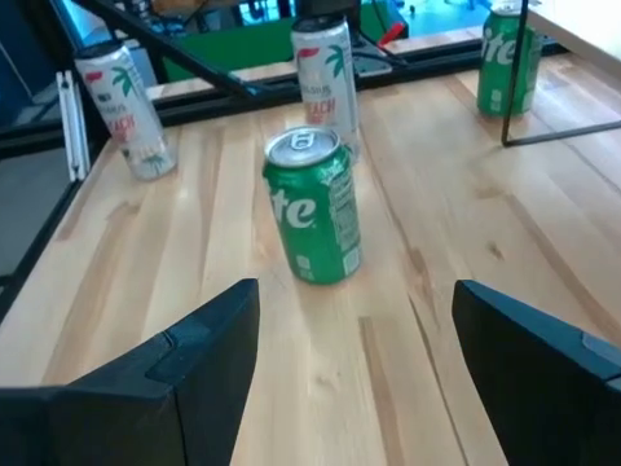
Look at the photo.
**Does the green can seen at (318, 206) sit beyond the 0.1 m mark from the camera?**
Yes

**whats closer to the camera the point at (537, 238) or the point at (239, 395)**
The point at (239, 395)

**Estimate the distance from the camera to the point at (465, 347).**
0.10 m

**Give me the depth of the point at (335, 262).**
0.33 m

**What's the difference between how far the point at (137, 110) is and how far the point at (395, 442) is from the camera?**
0.23 m

**Could you work out the distance between the point at (335, 262) and the point at (619, 188)?**
0.28 m

